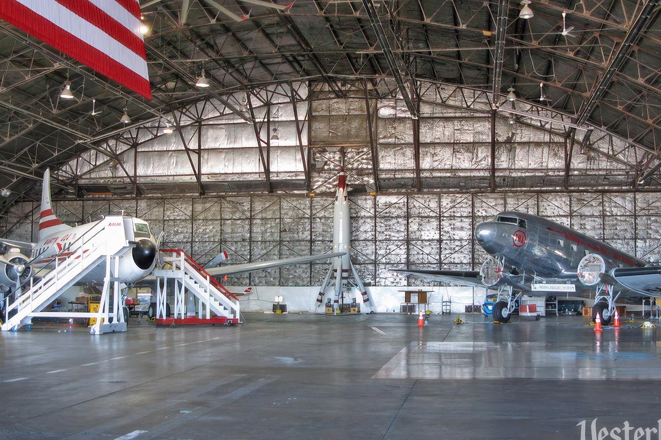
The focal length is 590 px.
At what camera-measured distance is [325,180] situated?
46589 mm

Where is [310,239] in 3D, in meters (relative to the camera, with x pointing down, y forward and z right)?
(1.49, 46.40, -1.53)

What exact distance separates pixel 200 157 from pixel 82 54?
36.9 meters

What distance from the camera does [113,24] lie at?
1218 cm

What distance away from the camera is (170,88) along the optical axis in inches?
1741

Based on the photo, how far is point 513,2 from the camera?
2865 centimetres

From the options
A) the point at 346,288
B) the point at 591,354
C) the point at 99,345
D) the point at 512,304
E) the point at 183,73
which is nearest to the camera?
the point at 591,354

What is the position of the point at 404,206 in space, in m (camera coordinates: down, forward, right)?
(-1.06, 45.85, 5.74)

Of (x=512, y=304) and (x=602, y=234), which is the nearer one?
(x=512, y=304)

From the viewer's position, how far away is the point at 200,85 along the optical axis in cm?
3016

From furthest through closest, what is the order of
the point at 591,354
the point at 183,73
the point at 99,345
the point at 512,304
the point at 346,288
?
the point at 346,288 → the point at 183,73 → the point at 512,304 → the point at 99,345 → the point at 591,354

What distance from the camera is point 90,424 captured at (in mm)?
7238

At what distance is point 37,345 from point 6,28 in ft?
57.1

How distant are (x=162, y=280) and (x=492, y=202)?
25401 mm

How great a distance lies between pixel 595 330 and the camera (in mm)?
23735

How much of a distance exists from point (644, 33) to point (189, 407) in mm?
26618

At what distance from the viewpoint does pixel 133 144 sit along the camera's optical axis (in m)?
48.3

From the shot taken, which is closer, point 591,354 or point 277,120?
point 591,354

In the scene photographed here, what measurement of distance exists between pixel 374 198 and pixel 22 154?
2680 cm

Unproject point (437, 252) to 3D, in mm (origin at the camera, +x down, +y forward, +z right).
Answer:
(2431, 44963, 8156)

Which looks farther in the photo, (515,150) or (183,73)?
(515,150)

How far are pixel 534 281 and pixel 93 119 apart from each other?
3362 cm

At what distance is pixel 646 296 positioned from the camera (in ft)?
99.4
